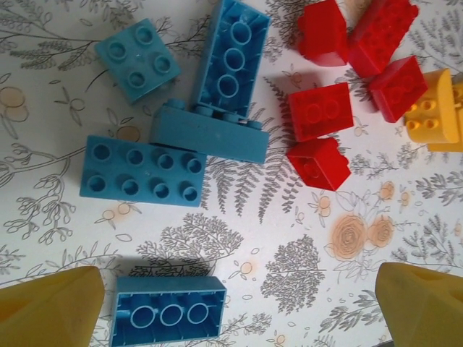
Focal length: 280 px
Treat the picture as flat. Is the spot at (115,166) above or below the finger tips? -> above
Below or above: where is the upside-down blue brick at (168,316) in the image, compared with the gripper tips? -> below
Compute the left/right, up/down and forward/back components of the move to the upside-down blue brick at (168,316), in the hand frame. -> left by 0.041 m, then down by 0.076 m, then forward by 0.042 m
